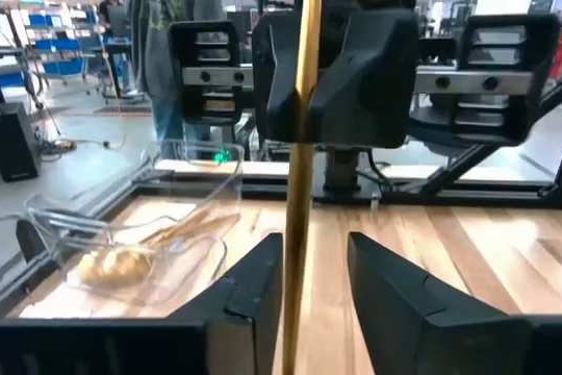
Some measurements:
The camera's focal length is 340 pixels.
from the fingertips, is the upright gold utensil handle at (304, 156) under 1.7 cm away
Answer yes or no.
no
